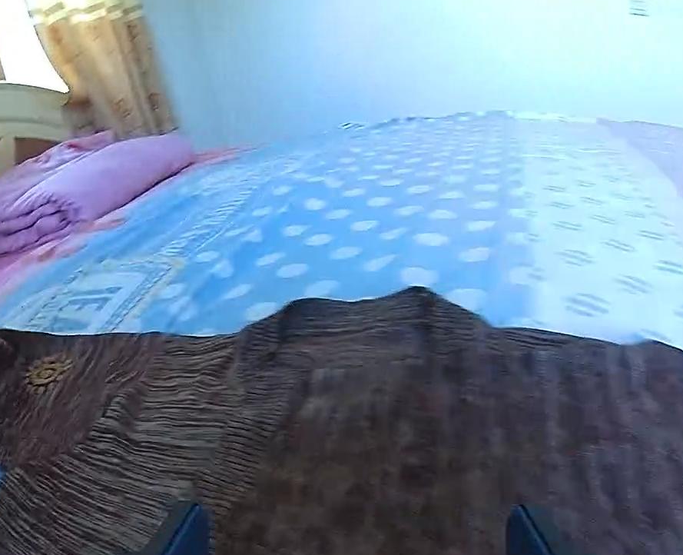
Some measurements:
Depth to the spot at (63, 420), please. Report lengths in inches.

It's 11.5 in away.

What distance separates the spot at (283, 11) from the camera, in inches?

77.3 in.

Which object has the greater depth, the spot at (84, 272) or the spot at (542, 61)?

My answer is the spot at (542, 61).

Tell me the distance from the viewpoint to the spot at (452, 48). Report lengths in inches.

It's roughly 72.4 in from the lens.

